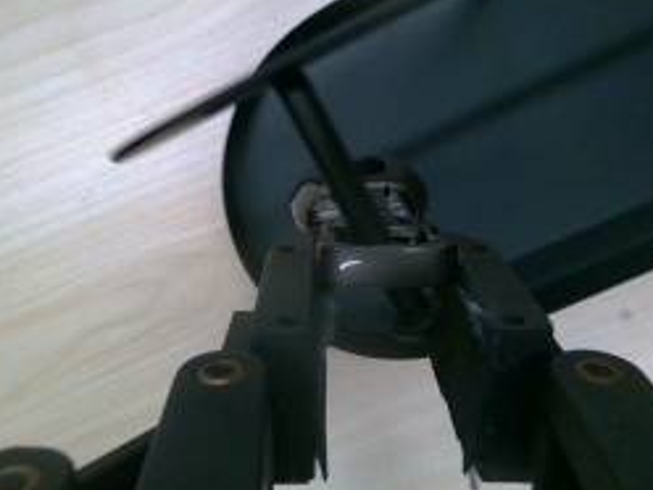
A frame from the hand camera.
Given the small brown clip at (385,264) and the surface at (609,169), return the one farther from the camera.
surface at (609,169)

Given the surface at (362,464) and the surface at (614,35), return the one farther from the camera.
surface at (362,464)

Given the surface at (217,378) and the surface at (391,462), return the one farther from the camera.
surface at (391,462)

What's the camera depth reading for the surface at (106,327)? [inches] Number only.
10.6

